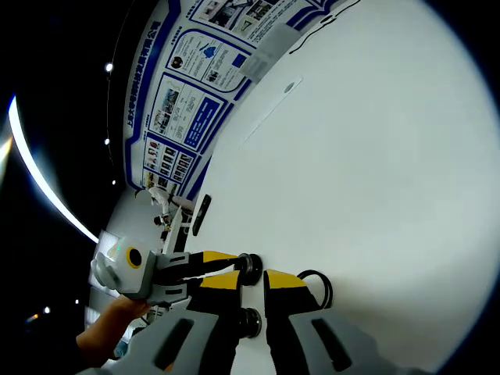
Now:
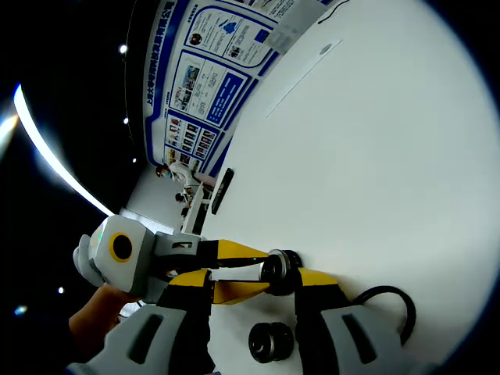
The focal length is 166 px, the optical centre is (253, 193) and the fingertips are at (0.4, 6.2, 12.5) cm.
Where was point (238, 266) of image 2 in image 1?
[218, 269]
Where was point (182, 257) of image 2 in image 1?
[178, 267]
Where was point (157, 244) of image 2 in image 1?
[158, 259]
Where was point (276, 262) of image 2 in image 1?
[244, 262]
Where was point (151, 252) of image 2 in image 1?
[154, 266]
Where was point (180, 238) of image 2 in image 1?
[173, 255]
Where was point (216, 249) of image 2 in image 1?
[202, 258]
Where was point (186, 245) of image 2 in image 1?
[180, 259]
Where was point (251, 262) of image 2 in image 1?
[226, 265]
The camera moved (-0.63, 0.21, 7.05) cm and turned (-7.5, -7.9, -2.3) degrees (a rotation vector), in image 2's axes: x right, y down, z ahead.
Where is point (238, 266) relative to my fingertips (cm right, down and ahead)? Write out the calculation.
In image 1: (218, 269)
Lens distortion: too large to triangulate
Depth ≈ 14.9 cm
Right of the camera ≈ -1.4 cm
Down from the camera ≈ 7.0 cm
From the fingertips = (right, down, depth) - fingertips = (-1.4, 7.0, 14.9) - (0.4, 6.2, 12.5) = (-1.8, 0.8, 2.4) cm
Between the fingers? no
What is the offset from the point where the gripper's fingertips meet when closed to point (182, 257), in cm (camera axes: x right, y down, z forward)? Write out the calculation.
In image 1: (178, 267)
Lens distortion: too large to triangulate
Depth ≈ 14.6 cm
Right of the camera ≈ -7.1 cm
Down from the camera ≈ 6.4 cm
From the fingertips = (right, down, depth) - fingertips = (-7.1, 6.4, 14.6) - (0.4, 6.2, 12.5) = (-7.5, 0.2, 2.1) cm
Between the fingers? no
